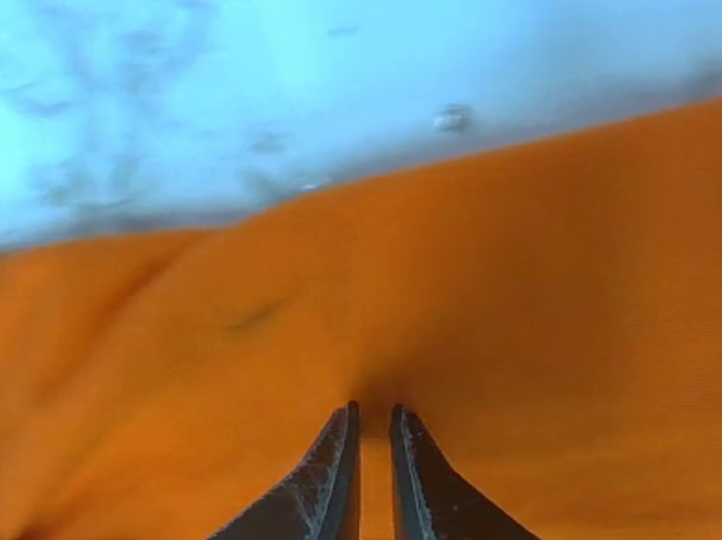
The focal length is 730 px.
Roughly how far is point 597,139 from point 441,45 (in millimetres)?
32

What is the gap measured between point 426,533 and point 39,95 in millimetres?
126

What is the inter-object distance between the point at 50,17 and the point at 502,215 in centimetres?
10.0

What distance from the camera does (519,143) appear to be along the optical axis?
0.435 feet

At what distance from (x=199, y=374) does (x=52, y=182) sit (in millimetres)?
53

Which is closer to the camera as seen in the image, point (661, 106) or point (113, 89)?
point (661, 106)

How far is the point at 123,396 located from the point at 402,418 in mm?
65

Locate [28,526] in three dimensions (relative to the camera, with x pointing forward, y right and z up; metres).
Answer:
(0.179, -0.083, -0.064)

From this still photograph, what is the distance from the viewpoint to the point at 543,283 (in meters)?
0.135

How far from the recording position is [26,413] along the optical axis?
17.0cm

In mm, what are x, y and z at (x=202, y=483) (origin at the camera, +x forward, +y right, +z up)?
(167, -37, -50)

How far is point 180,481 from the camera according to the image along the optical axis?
16.8cm

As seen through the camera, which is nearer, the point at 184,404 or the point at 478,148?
the point at 478,148

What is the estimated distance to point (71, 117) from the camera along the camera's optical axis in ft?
0.514

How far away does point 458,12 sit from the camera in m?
0.130

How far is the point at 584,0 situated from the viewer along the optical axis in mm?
124

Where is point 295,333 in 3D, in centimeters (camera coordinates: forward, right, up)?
(15.1, -1.4, -1.3)

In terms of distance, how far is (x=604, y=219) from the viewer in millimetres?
129

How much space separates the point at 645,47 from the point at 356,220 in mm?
59

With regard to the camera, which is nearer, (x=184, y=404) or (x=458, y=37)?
(x=458, y=37)

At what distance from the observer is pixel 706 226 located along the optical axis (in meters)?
0.126
